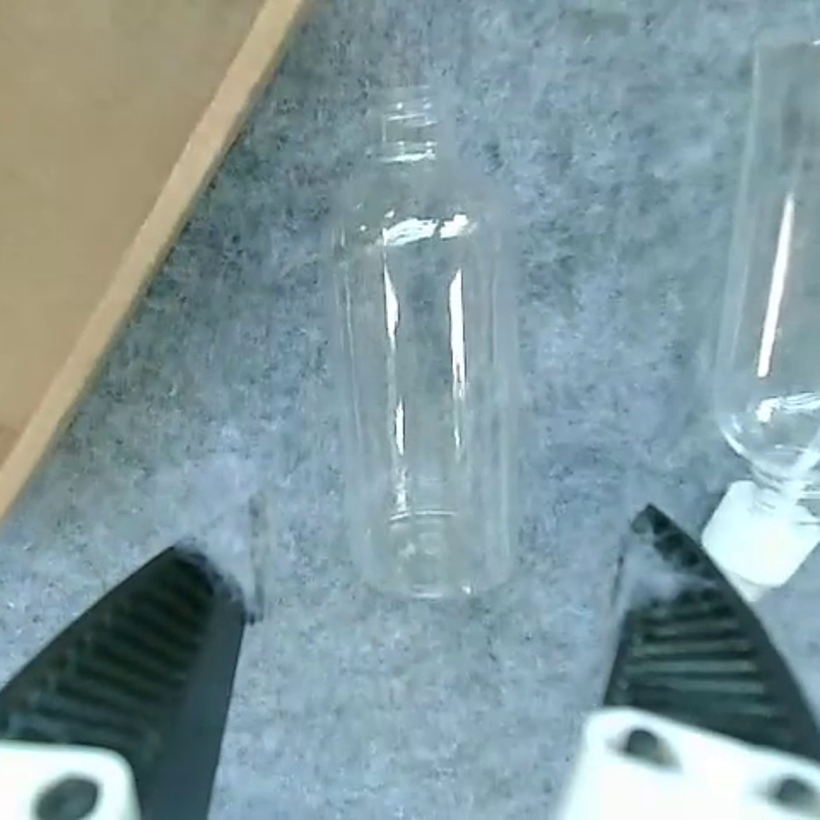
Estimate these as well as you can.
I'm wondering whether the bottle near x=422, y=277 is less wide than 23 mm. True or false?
false
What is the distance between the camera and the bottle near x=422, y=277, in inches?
approx. 7.4 in
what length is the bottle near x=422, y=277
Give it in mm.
approx. 135 mm
